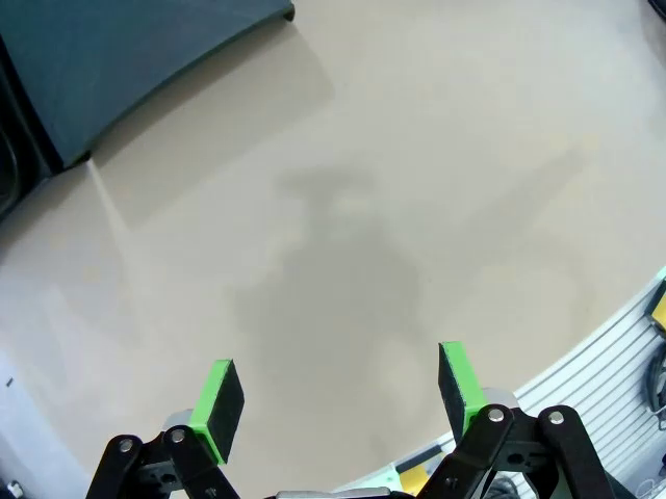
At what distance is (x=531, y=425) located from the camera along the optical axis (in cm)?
8.9

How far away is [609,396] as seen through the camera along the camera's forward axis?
48.8cm

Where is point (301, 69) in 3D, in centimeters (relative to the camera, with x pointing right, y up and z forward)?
(-2.8, 15.8, 29.4)

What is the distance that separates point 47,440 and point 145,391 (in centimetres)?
20.0

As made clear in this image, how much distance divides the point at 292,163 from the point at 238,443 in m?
0.27

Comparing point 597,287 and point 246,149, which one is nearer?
point 246,149

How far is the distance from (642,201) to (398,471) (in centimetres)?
47.2

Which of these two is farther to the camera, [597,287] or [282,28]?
[597,287]

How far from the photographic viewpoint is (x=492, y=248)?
31.6 centimetres

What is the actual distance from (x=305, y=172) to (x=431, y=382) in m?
0.22

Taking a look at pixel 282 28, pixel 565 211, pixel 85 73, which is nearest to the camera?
pixel 85 73

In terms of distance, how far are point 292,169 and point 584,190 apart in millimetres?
280

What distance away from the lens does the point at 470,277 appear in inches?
12.56

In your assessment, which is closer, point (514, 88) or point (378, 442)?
point (514, 88)

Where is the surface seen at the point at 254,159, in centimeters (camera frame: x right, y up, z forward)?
(-6.6, 8.0, 30.3)

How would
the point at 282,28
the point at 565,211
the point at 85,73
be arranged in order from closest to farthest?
the point at 85,73
the point at 282,28
the point at 565,211

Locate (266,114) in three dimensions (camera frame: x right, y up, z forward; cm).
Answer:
(-5.6, 11.8, 29.8)

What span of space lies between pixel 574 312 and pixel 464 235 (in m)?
0.15

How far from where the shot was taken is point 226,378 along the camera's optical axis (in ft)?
0.41

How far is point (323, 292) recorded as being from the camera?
0.32 metres

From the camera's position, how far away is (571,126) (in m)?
0.30

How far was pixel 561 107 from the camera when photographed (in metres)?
0.30

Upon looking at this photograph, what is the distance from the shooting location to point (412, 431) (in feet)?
1.10
